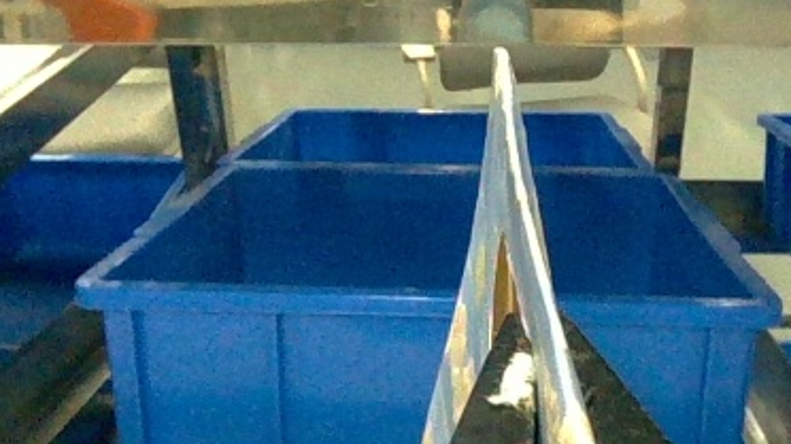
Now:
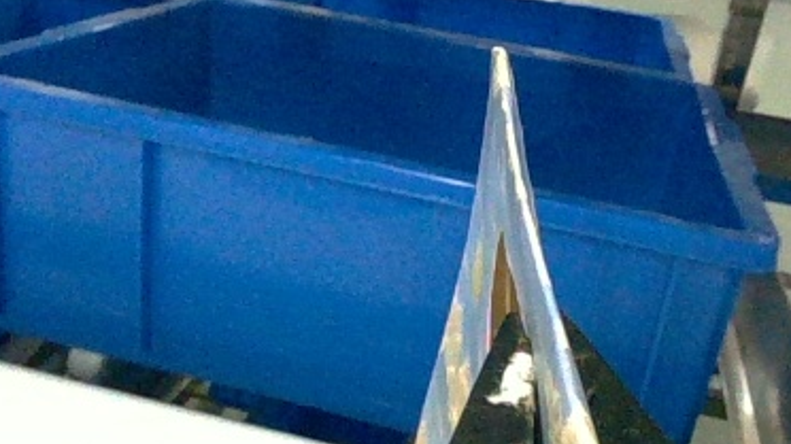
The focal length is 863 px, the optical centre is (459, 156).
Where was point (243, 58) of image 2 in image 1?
[269, 216]
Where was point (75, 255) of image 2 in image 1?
[219, 419]
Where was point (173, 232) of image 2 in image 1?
[305, 384]
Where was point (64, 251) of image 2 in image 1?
[209, 417]
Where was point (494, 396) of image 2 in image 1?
on the gripper
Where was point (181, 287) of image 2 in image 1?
[315, 428]
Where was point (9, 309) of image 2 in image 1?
out of view
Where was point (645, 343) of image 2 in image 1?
[694, 398]
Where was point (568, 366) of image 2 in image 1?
on the gripper
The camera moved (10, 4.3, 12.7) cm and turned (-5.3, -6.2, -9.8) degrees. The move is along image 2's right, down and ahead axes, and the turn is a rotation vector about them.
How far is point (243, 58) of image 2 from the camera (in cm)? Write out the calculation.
Match in image 1: (269, 216)
Lens distortion: small
Corrected for the turn = (269, 216) rotated by (5.3, 6.2, 9.8) degrees = (364, 111)
Shift in x = 364 − 243 = 121 px
Pixels from centre = 364 − 459 = -95 px
Depth = (focal length × move right − pixels from centre × move ahead) / shift = (863 × 10 − (-95) × 12.7) / 121 = (8630 − (-1206.5)) / 121 = 9836.5 / 121 = 81.3 cm
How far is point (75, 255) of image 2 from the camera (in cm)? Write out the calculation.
Match in image 1: (219, 419)
Lens distortion: small
Corrected for the turn = (219, 419) rotated by (5.3, 6.2, 9.8) degrees = (288, 294)
Shift in x = 288 − 75 = 213 px
Pixels from centre = 288 − 459 = -171 px
Depth = (focal length × move right − pixels from centre × move ahead) / shift = (863 × 10 − (-171) × 12.7) / 213 = (8630 − (-2171.7)) / 213 = 10801.7 / 213 = 50.7 cm
